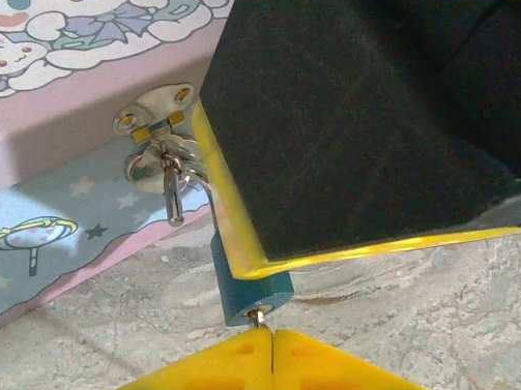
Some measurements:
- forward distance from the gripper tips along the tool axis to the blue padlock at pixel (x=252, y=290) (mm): 5
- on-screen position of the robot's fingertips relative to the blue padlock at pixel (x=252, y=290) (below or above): below
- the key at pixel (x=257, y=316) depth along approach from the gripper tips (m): 0.008
